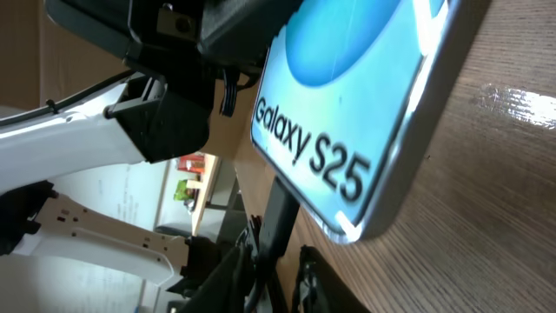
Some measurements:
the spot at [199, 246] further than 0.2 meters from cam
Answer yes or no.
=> Yes
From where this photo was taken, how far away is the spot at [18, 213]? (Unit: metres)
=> 0.295
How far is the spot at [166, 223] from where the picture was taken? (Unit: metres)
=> 2.483
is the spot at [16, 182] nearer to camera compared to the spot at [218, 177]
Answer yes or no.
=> Yes
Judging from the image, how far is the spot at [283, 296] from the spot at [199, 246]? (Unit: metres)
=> 0.152
